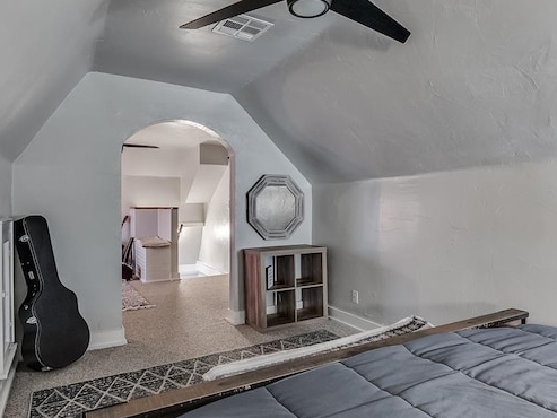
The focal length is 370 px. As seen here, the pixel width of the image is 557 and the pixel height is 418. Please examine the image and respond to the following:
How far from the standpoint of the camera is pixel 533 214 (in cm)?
239

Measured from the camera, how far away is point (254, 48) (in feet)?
8.88

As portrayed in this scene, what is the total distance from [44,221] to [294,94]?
223 cm

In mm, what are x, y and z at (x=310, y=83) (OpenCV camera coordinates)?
(245, -989, 2950)

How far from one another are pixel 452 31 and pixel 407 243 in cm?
176

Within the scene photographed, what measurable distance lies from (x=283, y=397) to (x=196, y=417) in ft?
0.89

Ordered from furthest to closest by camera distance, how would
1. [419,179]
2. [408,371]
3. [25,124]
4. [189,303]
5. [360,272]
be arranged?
[189,303], [360,272], [419,179], [25,124], [408,371]

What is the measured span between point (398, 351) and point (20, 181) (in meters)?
3.00

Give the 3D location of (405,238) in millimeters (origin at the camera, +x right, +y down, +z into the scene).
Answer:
(1081, 256, 3248)

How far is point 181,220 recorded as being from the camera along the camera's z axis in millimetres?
7056

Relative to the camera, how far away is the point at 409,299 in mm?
3209

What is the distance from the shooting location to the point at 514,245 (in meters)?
2.49

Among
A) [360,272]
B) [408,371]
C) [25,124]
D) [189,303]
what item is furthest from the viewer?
[189,303]

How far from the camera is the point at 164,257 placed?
588 centimetres

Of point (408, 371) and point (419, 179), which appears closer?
point (408, 371)

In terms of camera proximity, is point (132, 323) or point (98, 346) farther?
point (132, 323)

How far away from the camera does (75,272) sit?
10.2 ft

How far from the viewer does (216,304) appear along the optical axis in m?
4.52

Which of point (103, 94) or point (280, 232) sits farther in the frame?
point (280, 232)

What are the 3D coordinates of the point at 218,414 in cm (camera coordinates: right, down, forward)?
(-17, 58, 105)

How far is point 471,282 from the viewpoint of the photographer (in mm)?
2757

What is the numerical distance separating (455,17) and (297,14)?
0.86 meters

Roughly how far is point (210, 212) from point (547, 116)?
18.8 ft
